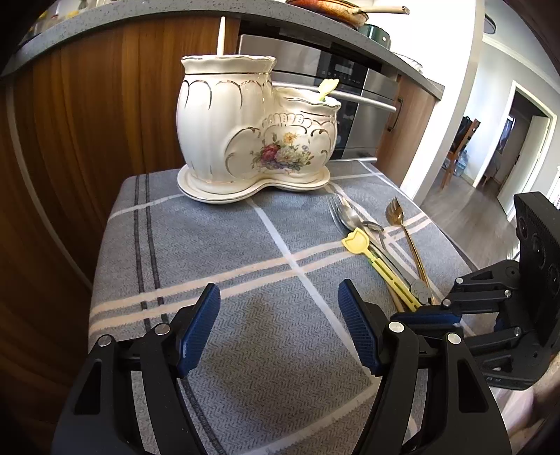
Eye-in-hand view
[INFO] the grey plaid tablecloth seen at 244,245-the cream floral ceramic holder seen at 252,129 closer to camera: the cream floral ceramic holder
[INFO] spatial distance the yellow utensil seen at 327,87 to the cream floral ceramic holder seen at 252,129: 4.8 in
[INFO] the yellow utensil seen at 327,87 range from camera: 8.1 in
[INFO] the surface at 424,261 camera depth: 8.4 in
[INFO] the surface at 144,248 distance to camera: 6.6 in
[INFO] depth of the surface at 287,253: 7.6 in
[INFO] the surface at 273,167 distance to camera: 8.7 in
